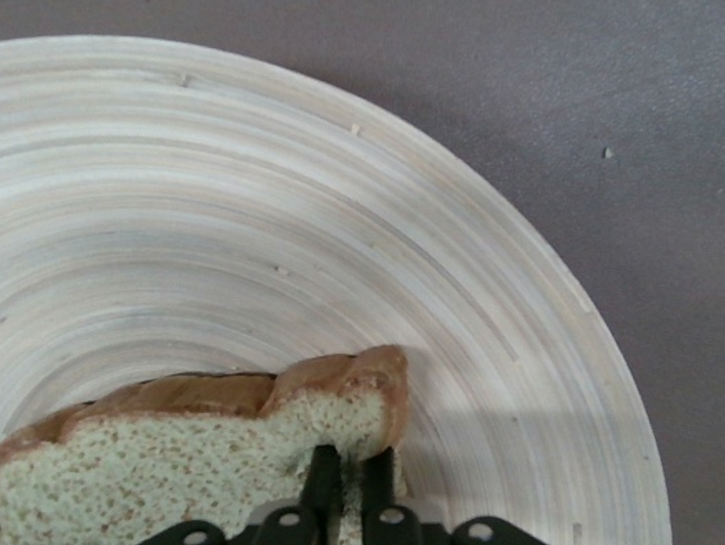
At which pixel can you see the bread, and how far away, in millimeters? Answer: (152,481), 154 mm
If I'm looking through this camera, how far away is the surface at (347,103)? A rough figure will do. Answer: The surface at (347,103) has a depth from the camera of 124 mm.
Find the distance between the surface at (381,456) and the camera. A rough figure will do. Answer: The surface at (381,456) sits 149 mm from the camera.
